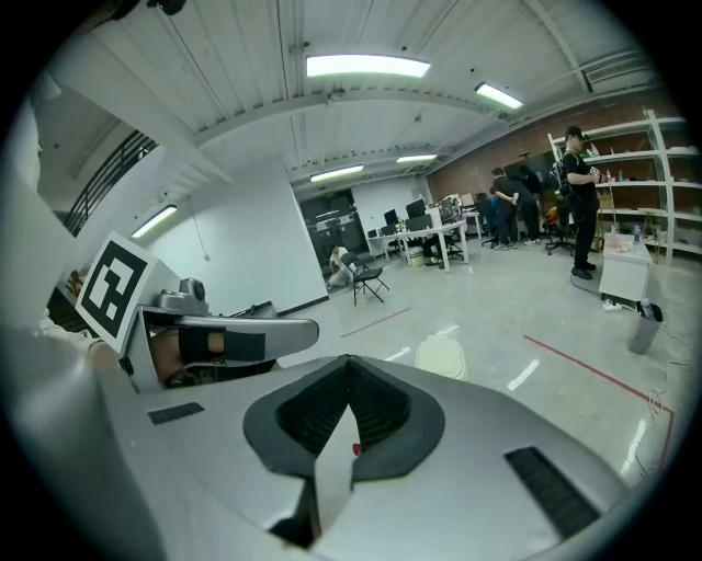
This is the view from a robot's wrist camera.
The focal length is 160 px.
In camera coordinates, the spot at pixel (397, 226) has a depth of 3.51 m.
The Euclidean distance from the spot at pixel (233, 206) to the bin @ (441, 356) measures 3.50 m.
Depth comparison of the bin @ (441, 356) and the spot at pixel (211, 287): the farther is the spot at pixel (211, 287).
The image puts the spot at pixel (271, 174) at a depth of 2.54 m.
